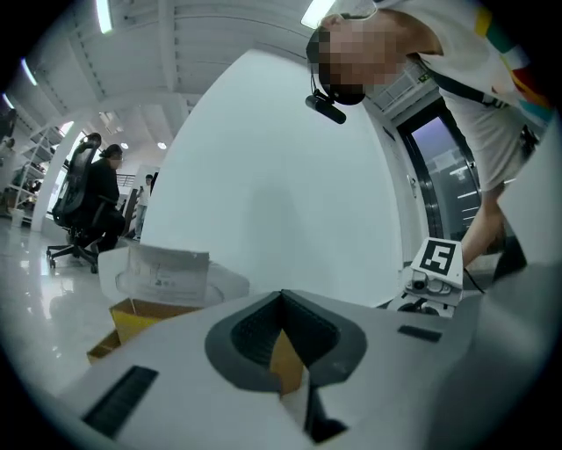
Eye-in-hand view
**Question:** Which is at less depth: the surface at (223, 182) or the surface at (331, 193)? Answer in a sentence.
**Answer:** It's the surface at (223, 182).

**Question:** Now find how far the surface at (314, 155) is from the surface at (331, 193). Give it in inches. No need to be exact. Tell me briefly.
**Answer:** Roughly 8 in.

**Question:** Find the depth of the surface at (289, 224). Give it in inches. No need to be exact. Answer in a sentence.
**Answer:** That's 19 in.

